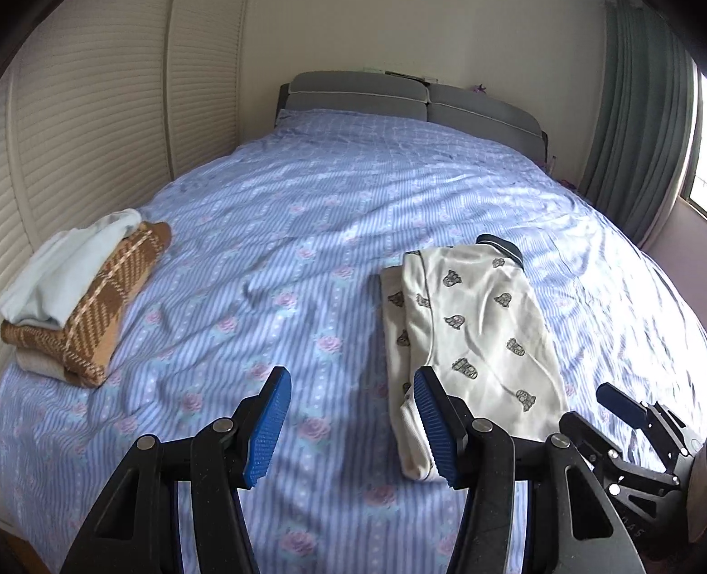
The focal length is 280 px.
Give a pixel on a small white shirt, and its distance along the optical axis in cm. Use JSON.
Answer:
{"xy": [473, 337], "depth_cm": 24.5}

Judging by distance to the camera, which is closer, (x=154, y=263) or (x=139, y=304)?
(x=139, y=304)

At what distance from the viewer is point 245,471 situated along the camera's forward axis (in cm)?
5.8

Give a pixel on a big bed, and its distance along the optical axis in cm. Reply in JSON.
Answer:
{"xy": [337, 229], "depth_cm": 38.5}

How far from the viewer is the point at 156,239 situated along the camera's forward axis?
0.300 meters

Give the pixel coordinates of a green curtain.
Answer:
[646,129]

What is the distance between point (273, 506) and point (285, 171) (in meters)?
0.614

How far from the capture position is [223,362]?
0.707ft

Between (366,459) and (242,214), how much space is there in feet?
1.303

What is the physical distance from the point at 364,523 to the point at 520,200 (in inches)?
31.15

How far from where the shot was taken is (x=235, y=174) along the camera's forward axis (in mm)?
587

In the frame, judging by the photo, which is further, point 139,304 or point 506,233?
point 506,233

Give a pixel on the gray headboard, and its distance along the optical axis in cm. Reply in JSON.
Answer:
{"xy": [401, 99], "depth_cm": 145.2}

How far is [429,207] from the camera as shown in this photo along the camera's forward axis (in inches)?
18.97

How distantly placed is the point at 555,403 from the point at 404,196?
43.4 cm

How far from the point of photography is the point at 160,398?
18.3cm

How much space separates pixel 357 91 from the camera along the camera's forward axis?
4.724 ft

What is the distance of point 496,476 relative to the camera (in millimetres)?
50

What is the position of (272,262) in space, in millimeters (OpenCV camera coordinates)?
(-94, -29, 317)

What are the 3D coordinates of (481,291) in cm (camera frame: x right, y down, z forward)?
(14.0, 0.4, 28.4)

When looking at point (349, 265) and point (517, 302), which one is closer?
point (517, 302)
